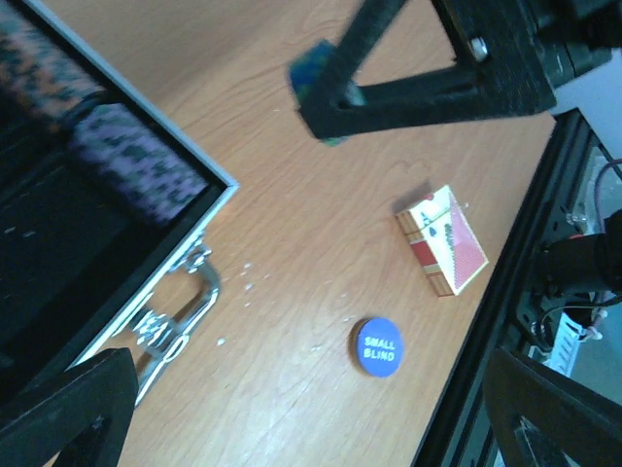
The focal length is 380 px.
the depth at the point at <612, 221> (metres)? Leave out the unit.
0.378
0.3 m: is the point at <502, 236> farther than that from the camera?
Yes
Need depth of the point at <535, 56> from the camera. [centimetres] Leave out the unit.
10.3
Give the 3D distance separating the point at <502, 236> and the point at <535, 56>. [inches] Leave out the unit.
14.7
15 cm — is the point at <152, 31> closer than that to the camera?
No
